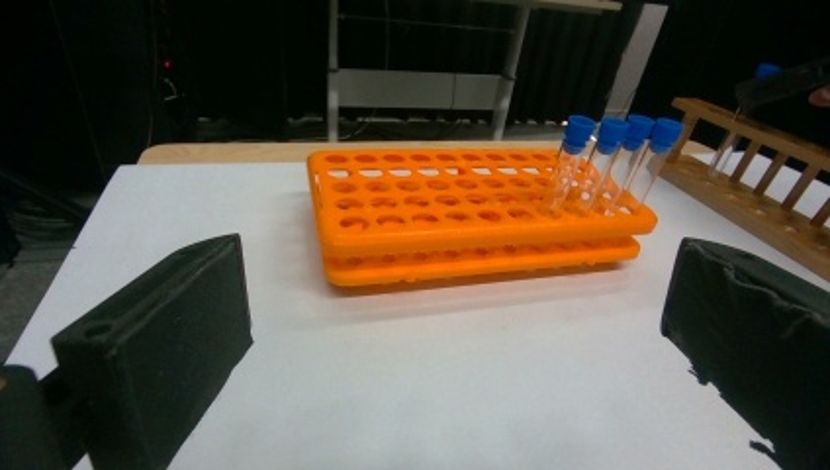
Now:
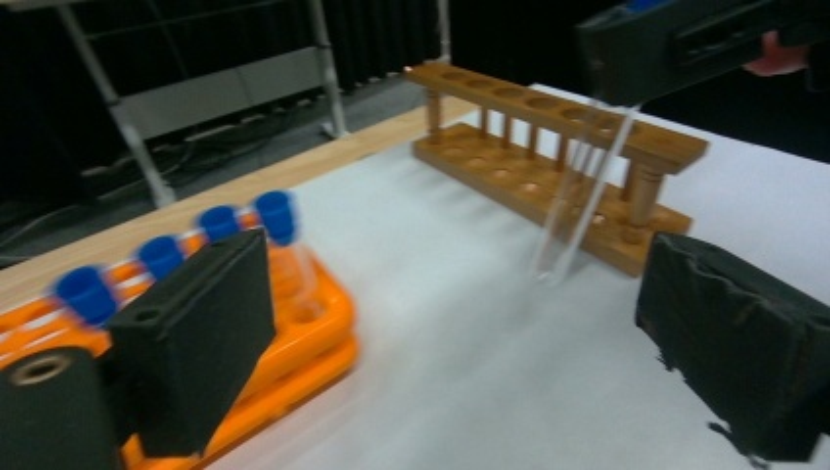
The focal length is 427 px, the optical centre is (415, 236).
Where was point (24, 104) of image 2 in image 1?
[277, 52]
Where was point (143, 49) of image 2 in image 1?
[364, 37]
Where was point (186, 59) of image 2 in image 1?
[391, 55]
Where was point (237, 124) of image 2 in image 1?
[404, 120]
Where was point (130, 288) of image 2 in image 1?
[493, 163]
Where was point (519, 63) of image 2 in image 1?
hidden
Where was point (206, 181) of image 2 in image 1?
hidden
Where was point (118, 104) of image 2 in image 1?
[335, 72]
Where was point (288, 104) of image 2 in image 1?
[450, 119]
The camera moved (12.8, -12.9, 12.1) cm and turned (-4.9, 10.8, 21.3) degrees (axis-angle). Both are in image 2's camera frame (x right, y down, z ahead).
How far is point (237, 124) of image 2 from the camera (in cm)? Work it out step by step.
In image 1: (404, 120)
Lens distortion: small
Corrected for the turn = (404, 120) rotated by (4.9, -10.8, -21.3) degrees = (271, 104)
Disparity in x = 271 - 237 = 34 px
Pixels from centre = 271 - 415 = -144 px
Depth = (focal length * move right - pixels from centre * move ahead) / disparity = (427 * 12.8 - (-144) * 12.1) / 34 = (5465.6 - (-1742.4)) / 34 = 7208 / 34 = 212.0 cm
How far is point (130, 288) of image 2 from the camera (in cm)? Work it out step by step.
In image 1: (493, 163)
Lens distortion: small
Corrected for the turn = (493, 163) rotated by (4.9, -10.8, -21.3) degrees = (375, 118)
Disparity in x = 375 - 130 = 245 px
Pixels from centre = 375 - 415 = -40 px
Depth = (focal length * move right - pixels from centre * move ahead) / disparity = (427 * 12.8 - (-40) * 12.1) / 245 = (5465.6 - (-484)) / 245 = 5949.6 / 245 = 24.3 cm
